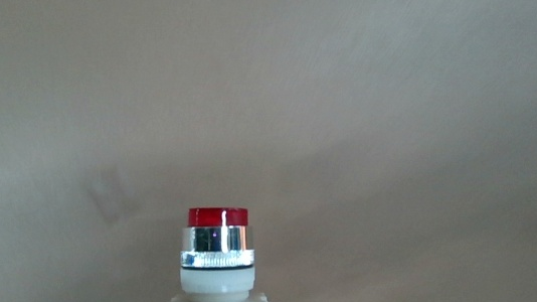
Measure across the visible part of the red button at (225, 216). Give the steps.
Real span ≈ 2.2 cm
Edge pixels: (189, 216), (246, 216)
Apparent span = 246 - 189 = 57 px
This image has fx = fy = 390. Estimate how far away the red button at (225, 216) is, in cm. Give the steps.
Distance from the camera = focal length · real span / apparent span = 390 · 2.2 / 57 = 15.1 cm
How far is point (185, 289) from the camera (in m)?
0.147
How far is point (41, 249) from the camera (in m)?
0.235
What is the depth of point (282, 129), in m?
0.222
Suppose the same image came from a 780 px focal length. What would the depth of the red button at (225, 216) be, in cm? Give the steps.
Distance from the camera = focal length · real span / apparent span = 780 · 2.2 / 57 = 30.1 cm
